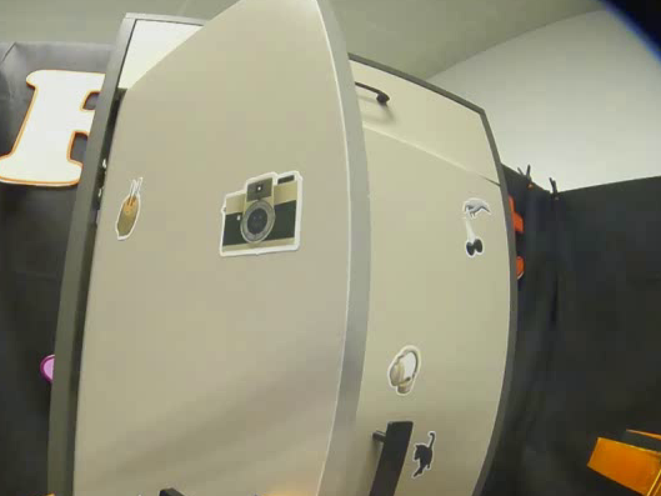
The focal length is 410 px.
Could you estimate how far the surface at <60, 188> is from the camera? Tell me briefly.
From where the picture was taken, the surface at <60, 188> is about 52.4 centimeters away.

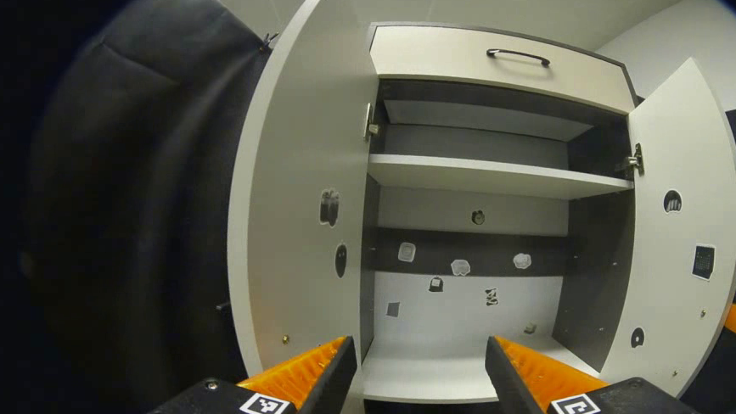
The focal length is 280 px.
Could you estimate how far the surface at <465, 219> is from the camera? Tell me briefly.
From where the picture was taken, the surface at <465, 219> is about 59.7 centimeters away.

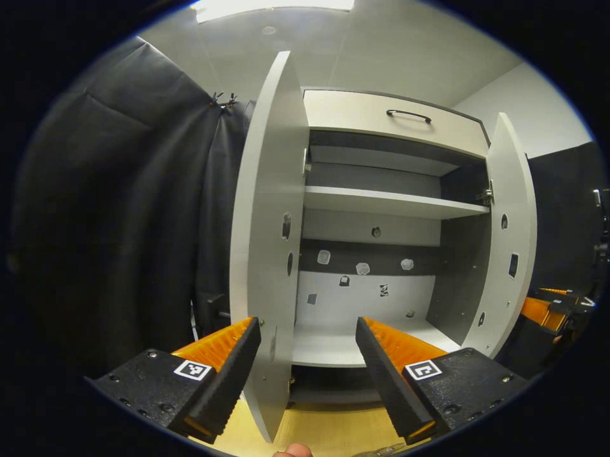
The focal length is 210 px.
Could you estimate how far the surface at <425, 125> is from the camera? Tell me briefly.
From where the picture was taken, the surface at <425, 125> is about 34.9 centimeters away.

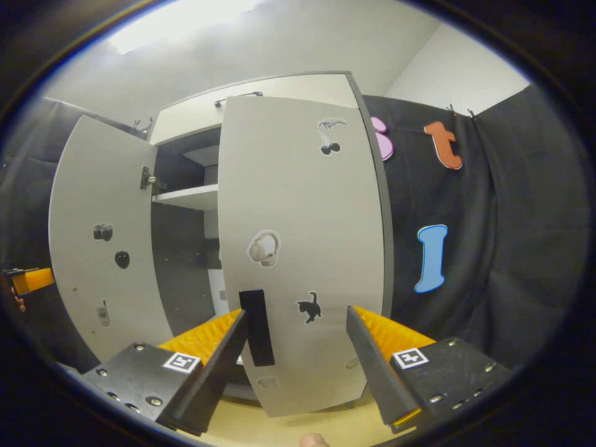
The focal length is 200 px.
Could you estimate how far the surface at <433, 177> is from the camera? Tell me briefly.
From where the picture was taken, the surface at <433, 177> is about 64.6 centimeters away.

